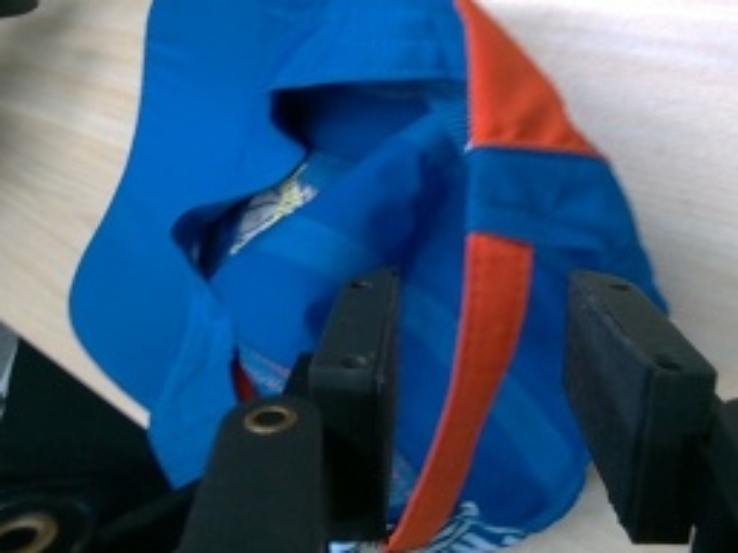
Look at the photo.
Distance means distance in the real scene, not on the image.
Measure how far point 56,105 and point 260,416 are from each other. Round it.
34 cm or so.
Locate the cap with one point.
295,151
